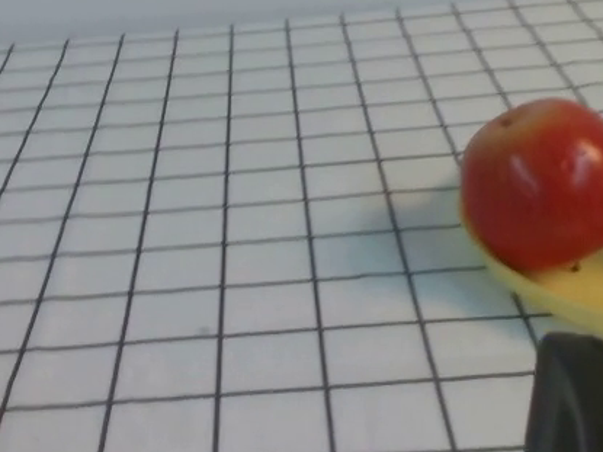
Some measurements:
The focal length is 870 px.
Compute the depth of the surface at (368, 211) in camera coordinates. (Unit: cm) Just the number.
=> 49.8
Who is nearer to the camera, the surface at (576, 51) or the surface at (379, 368)?
=> surface at (379, 368)
Find the depth of the surface at (284, 50). (Unit: cm) Just the number.
=> 70.0
So how far away from us is the surface at (230, 47) in this picture (cm)? Just the number.
=> 71.7
Give me the direct distance from the surface at (230, 47) to the surface at (547, 377). (Unit: cm) Just the number.
=> 64.2
